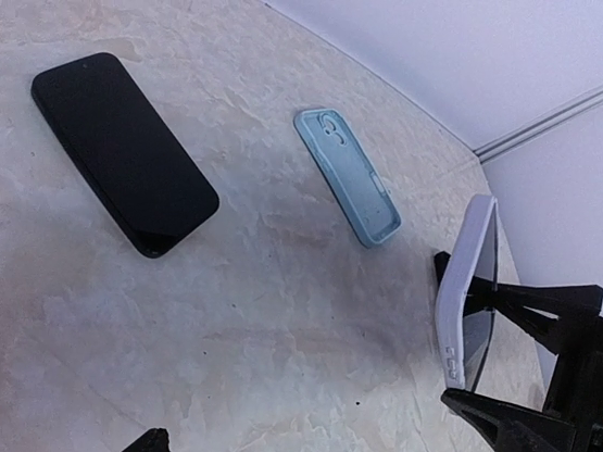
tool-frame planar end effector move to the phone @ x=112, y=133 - 13.6 cm left, 6.9 cm up
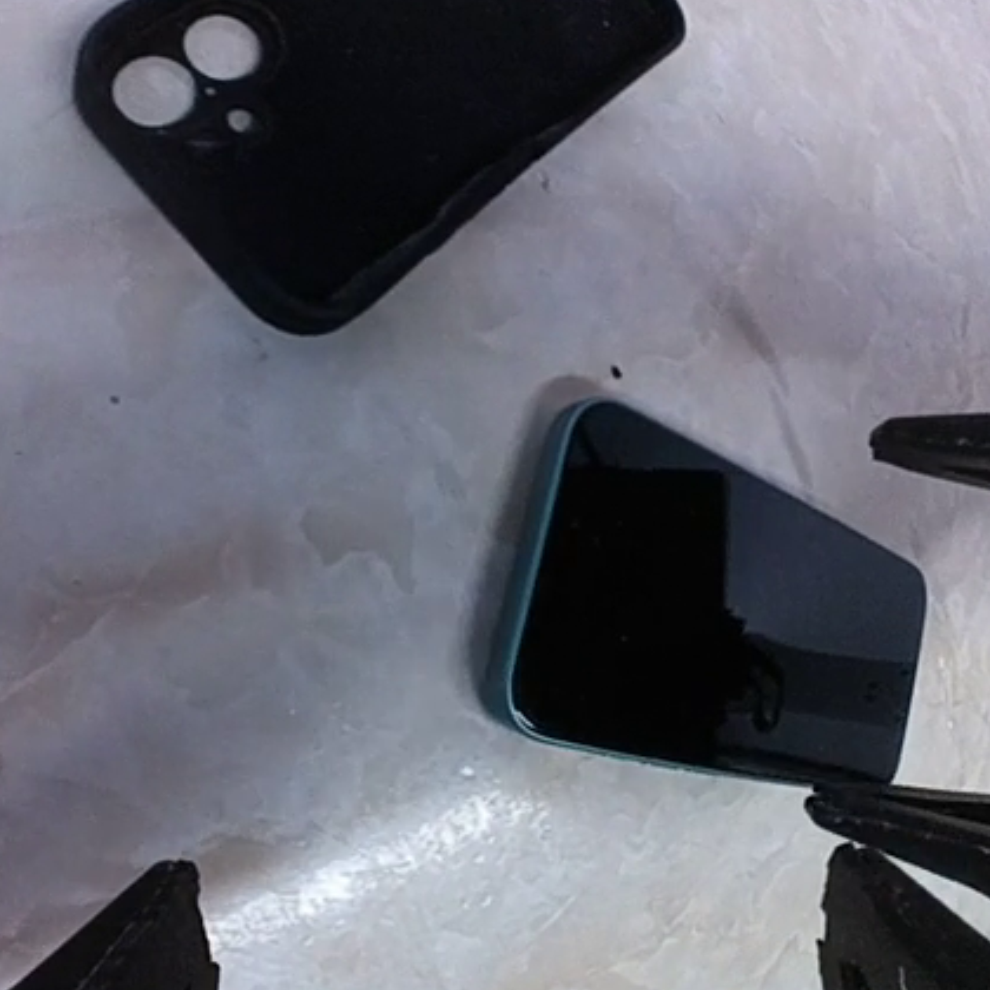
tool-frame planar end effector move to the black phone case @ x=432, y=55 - 1.6 cm left, 10.1 cm up
